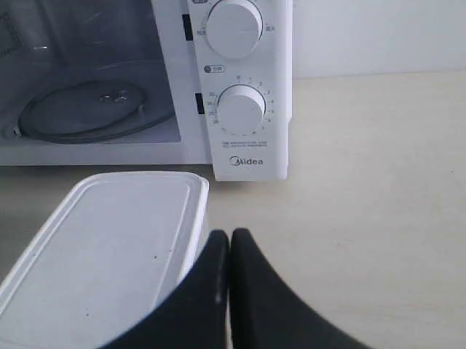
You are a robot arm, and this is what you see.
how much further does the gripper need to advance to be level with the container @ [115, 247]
5.4 in
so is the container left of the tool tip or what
yes
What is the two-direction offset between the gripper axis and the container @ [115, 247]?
3.4 in left, 3.5 in down
